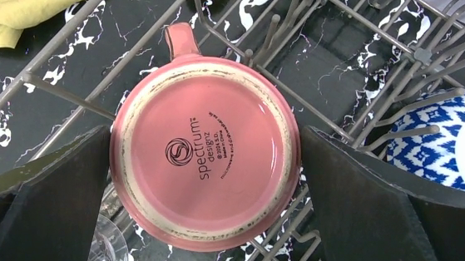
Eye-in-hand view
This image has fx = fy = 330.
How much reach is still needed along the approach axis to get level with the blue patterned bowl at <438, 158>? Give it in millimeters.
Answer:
18 mm along the approach axis.
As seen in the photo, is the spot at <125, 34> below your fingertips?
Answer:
No.
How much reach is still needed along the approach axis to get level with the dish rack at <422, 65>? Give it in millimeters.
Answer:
98 mm along the approach axis.
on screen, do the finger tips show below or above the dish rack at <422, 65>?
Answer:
The finger tips appear below the dish rack at <422, 65> in the image.
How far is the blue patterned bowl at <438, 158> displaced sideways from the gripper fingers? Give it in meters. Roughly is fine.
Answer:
It's 0.15 m right.
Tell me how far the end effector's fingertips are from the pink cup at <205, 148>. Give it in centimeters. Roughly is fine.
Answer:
The pink cup at <205, 148> is 1 cm away.
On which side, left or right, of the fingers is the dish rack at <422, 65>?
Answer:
Right, judging by the image.
